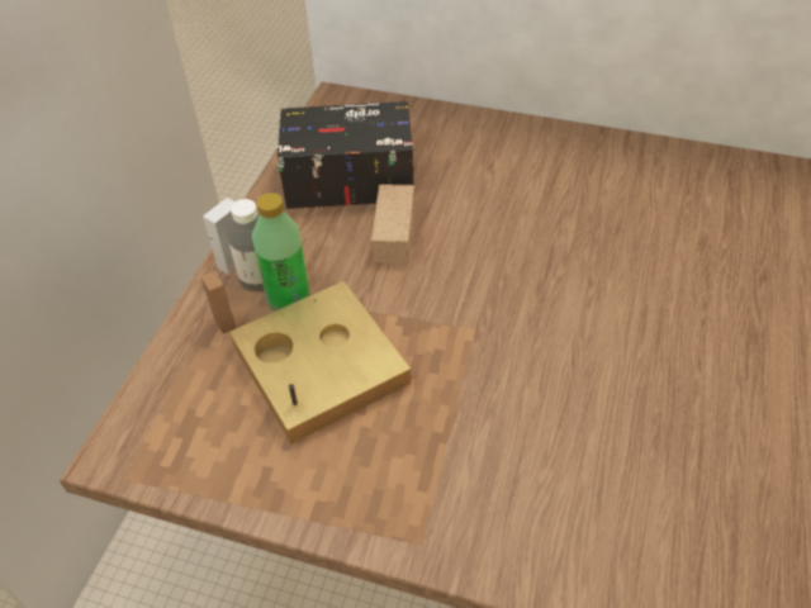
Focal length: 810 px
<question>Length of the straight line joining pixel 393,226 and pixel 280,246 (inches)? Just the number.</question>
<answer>8</answer>
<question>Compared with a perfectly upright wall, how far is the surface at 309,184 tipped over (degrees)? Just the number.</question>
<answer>0</answer>
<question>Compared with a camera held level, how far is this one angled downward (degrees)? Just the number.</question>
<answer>49</answer>
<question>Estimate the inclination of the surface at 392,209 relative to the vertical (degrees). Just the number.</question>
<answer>90</answer>
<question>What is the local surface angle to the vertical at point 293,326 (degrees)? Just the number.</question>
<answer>90</answer>
